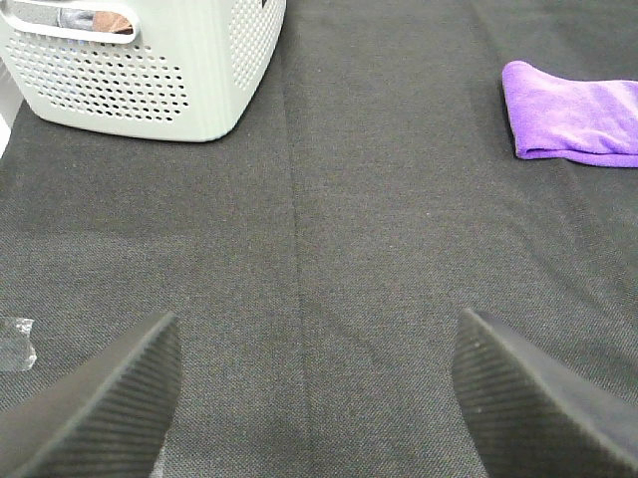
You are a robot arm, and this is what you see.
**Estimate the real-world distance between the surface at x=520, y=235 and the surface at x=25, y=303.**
41.3 centimetres

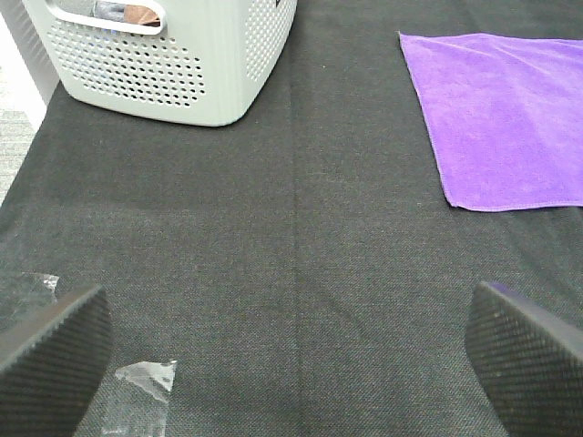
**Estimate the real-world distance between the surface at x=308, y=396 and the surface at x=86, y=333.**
25.2 centimetres

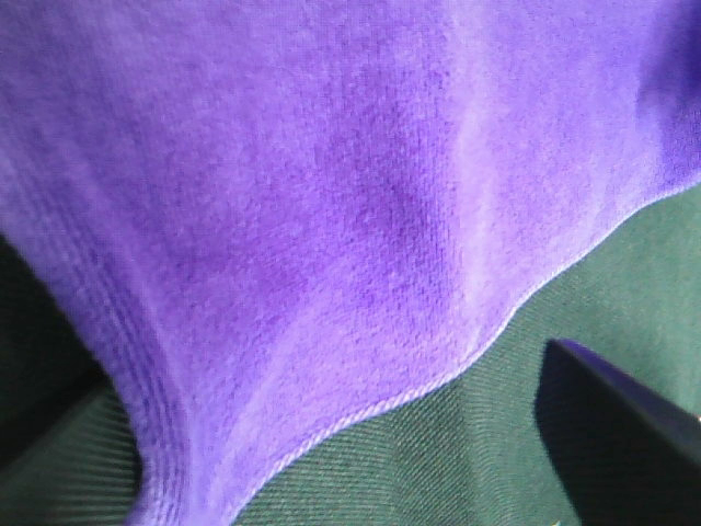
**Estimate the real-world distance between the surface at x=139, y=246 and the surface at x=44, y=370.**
2.7 centimetres

